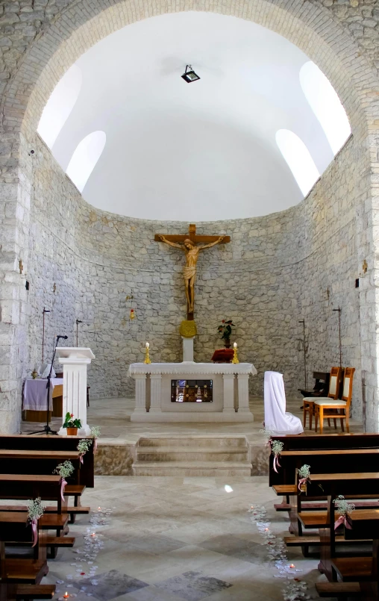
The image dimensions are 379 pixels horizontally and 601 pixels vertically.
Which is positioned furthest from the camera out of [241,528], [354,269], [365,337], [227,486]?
[354,269]

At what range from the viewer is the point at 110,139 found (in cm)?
1195

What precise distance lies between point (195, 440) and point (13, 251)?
3.64m

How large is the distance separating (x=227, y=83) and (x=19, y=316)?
22.2 feet

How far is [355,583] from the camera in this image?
3.03m

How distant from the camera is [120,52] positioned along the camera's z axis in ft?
30.6

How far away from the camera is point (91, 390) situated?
39.7 feet

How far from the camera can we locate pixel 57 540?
12.1ft

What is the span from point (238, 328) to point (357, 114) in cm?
701

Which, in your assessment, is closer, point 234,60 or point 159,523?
point 159,523

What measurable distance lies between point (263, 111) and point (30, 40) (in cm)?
559

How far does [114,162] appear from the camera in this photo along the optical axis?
1255cm

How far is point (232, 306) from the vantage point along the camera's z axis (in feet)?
43.8

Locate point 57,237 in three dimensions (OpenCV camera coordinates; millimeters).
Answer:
(-2725, -1312, 10211)

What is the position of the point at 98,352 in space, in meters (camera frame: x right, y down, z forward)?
(-2.28, 1.31, 12.39)

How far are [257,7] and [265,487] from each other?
670cm

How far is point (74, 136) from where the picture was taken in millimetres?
10484

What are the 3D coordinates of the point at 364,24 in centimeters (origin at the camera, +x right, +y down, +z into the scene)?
(251, -396, 708)

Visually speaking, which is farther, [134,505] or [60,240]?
[60,240]

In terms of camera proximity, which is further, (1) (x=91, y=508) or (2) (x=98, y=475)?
(2) (x=98, y=475)

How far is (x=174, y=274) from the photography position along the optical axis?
44.4ft

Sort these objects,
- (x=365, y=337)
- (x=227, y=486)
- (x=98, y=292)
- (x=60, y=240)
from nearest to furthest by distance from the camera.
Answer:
(x=227, y=486) < (x=365, y=337) < (x=60, y=240) < (x=98, y=292)

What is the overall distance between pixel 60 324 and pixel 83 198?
345 cm
